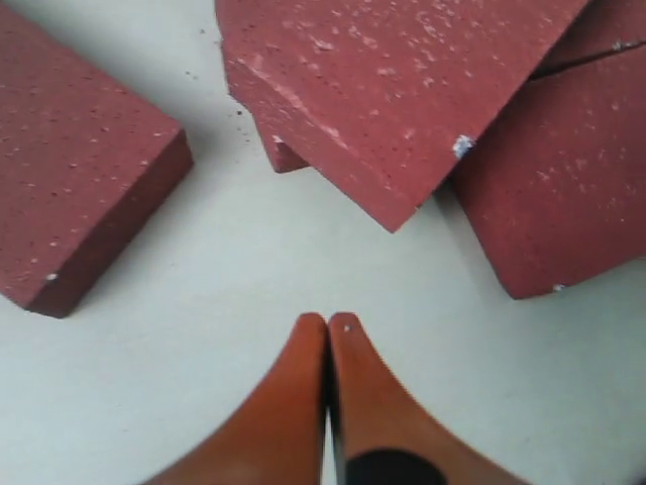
shift to point the jaws at the red brick seen at 370,88 ... right by 0.022 m, up by 0.048 m
depth at the red brick seen at 370,88 ... 0.233 m
